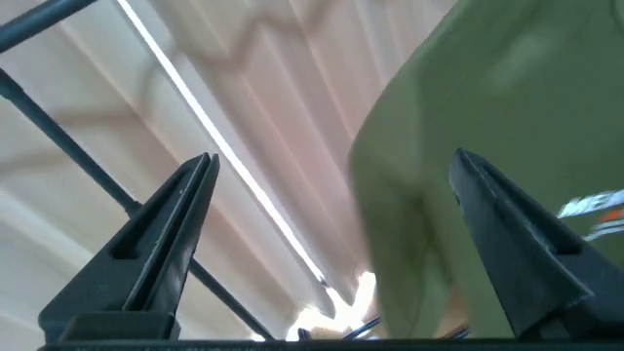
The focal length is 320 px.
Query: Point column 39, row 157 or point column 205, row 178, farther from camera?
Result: Point column 39, row 157
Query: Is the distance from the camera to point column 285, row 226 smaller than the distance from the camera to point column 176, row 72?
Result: Nope
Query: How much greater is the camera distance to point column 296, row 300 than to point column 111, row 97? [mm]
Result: About 506 millimeters
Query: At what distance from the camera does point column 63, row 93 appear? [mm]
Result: About 542 millimeters
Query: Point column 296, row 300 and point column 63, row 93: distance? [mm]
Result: About 887 millimeters
